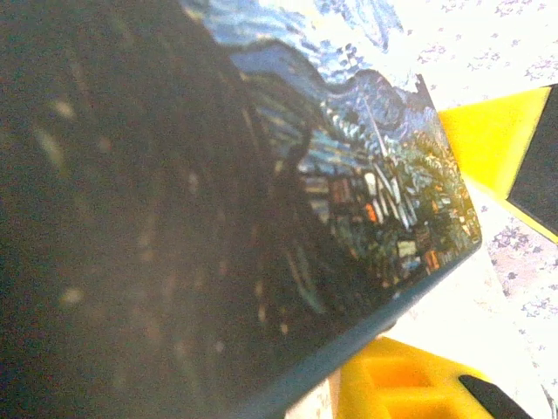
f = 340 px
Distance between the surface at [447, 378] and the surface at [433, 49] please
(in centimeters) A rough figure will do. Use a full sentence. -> The distance from the surface at [447, 378] to the surface at [433, 49] is 68 cm.
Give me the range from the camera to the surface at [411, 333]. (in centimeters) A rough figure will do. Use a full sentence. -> Seen from the camera, the surface at [411, 333] lies at a depth of 22 cm.
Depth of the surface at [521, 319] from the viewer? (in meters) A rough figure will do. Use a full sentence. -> Measured from the camera, the surface at [521, 319] is 0.55 m away.
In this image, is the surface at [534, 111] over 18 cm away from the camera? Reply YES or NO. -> NO
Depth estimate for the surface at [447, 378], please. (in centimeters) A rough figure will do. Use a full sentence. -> The surface at [447, 378] lies at roughly 6 cm from the camera.
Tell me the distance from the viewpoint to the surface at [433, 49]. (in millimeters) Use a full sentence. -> The surface at [433, 49] has a depth from the camera of 610 mm.
